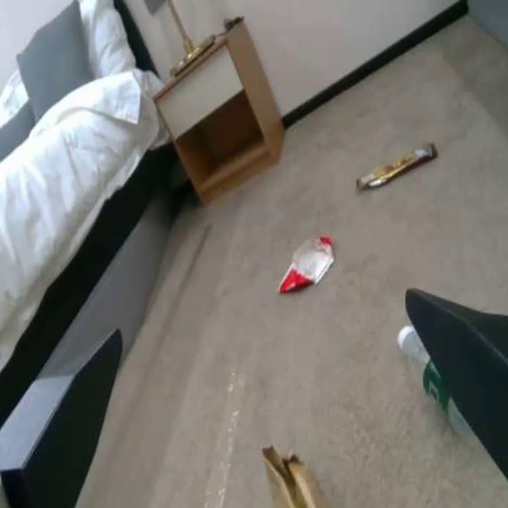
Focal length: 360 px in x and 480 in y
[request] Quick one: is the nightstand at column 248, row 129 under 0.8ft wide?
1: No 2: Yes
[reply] 1
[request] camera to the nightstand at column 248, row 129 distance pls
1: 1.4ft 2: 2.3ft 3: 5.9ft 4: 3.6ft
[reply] 3
